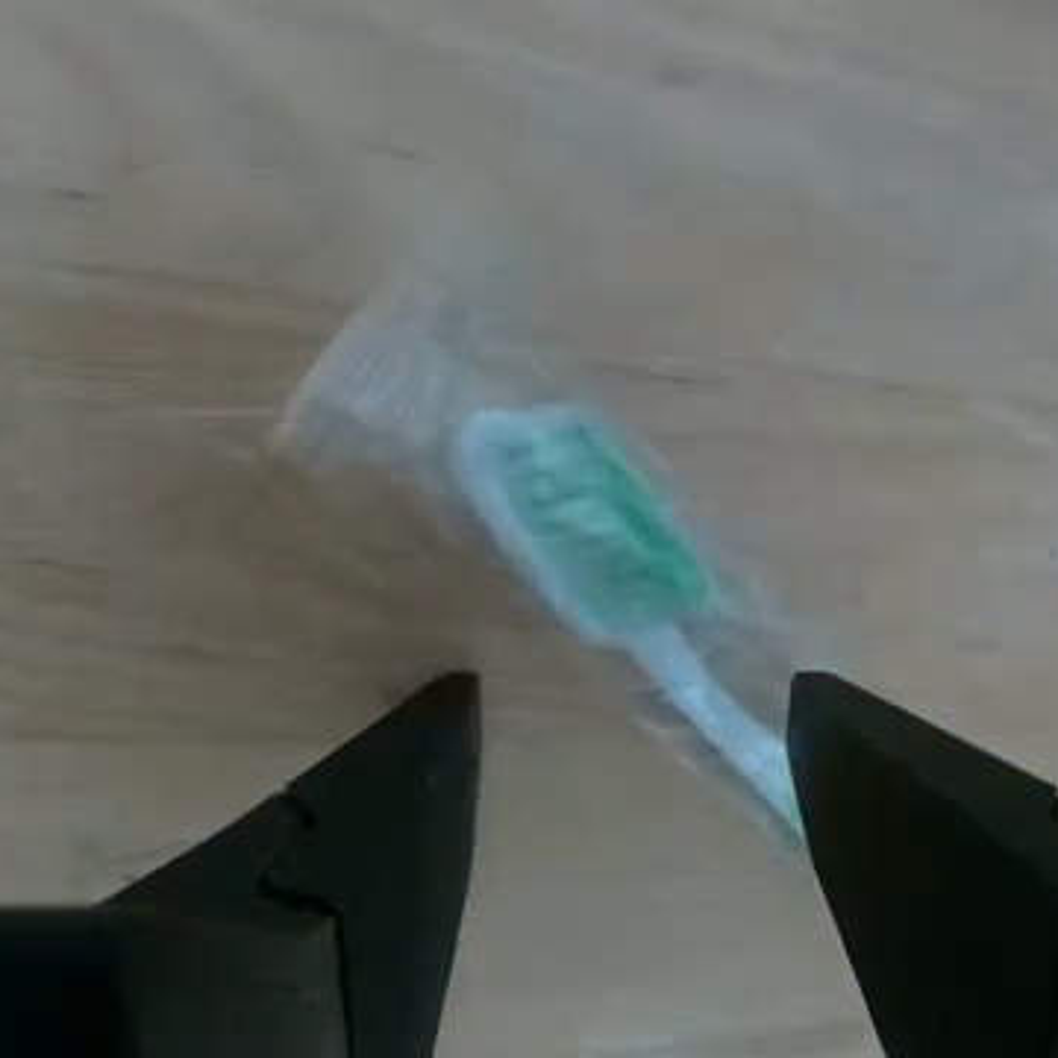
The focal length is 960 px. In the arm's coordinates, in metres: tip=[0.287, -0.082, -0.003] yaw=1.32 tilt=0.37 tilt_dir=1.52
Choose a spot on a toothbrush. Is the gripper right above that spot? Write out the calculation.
Toothbrush: pixel (580, 524)
Where the gripper would land: (602, 681)
Error right in the picture ≈ -0.004 m
Error up in the picture ≈ 0.020 m
Picture right, in the arm's axes = (cos(yaw), sin(yaw)) = (cos(1.32), sin(1.32)) = (0.248, 0.969)
Picture up, in the arm's axes = (-sin(yaw), cos(yaw)) = (-0.969, 0.248)
Move = error right × picture right + error up × picture up = -0.004 × (0.248, 0.969) + 0.020 × (-0.969, 0.248) = (-0.020, 0.001) m
Target = tip + move = (0.287, -0.082) + (-0.020, 0.001) = (0.267, -0.081) m
Length of the move = √((-0.020)² + 0.001²) = 0.02002 m
Lined up (within 0.02 m)? 0.02002 ≥ 0.02, so no
